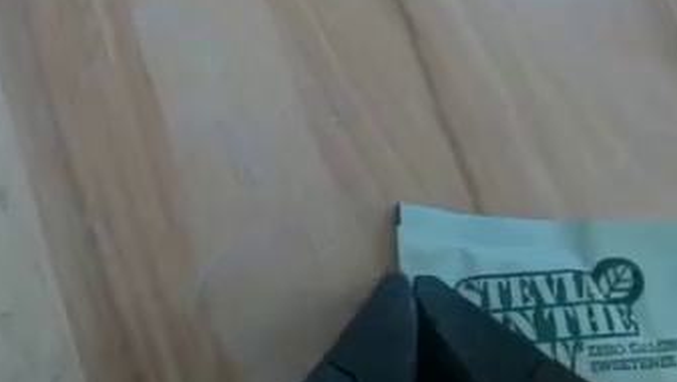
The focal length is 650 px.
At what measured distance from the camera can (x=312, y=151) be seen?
0.113 m

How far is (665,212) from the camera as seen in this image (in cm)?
13.3

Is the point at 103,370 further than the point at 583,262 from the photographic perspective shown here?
No

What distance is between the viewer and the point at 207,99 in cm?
10.9

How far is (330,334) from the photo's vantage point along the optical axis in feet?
0.348

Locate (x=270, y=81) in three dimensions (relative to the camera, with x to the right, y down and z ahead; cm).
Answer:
(-1.2, -1.9, 11.4)

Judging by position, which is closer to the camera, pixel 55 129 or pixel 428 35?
pixel 55 129

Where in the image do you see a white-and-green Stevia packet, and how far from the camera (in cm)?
[603,326], 12.1 cm

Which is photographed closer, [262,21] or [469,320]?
[469,320]

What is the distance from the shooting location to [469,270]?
0.116 m

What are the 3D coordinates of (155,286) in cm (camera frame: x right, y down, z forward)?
(-2.8, 1.5, 9.9)

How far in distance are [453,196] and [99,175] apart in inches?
2.41

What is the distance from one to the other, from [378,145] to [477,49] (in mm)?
31

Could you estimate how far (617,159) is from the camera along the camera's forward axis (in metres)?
0.134

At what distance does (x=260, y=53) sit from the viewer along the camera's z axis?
0.375 ft

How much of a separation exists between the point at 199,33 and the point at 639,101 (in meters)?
0.094

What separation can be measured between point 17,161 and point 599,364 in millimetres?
104

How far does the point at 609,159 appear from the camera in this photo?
133mm
